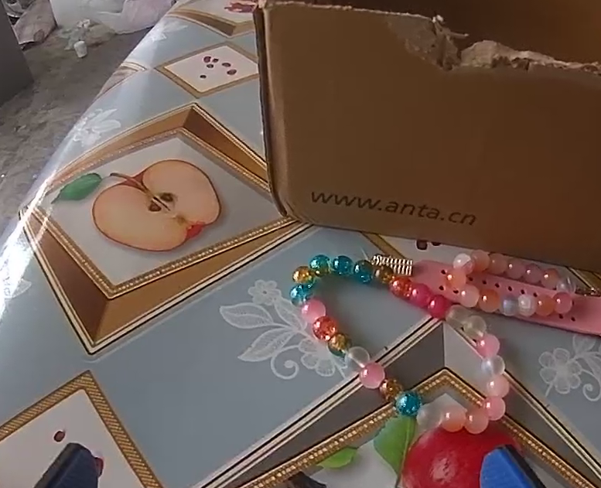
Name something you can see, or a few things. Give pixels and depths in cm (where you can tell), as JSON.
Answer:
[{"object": "open torn cardboard box", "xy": [515, 126], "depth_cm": 17.2}, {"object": "bead necklace", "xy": [360, 333]}, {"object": "fruit-print table", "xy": [159, 333], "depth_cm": 19.4}]

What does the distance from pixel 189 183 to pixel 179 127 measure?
0.182ft

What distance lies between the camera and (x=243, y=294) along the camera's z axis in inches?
8.20

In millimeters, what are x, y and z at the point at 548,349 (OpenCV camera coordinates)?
(111, 43, 188)

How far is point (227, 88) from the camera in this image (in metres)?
0.316

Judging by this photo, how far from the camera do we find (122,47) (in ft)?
4.652

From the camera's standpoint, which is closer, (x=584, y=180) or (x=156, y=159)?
(x=584, y=180)

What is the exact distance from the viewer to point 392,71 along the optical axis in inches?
6.40

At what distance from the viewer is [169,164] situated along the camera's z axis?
26.3cm

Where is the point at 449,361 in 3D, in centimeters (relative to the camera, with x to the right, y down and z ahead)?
(6.2, 4.7, 18.6)

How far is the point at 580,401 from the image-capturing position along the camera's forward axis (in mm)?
171

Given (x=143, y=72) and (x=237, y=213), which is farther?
(x=143, y=72)

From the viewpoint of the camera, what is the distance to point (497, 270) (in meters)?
0.211

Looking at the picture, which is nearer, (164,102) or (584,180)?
(584,180)

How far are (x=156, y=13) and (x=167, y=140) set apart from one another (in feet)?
4.834

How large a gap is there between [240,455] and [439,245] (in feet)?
0.446

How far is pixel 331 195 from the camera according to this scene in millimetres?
216

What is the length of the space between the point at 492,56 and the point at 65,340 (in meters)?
0.207
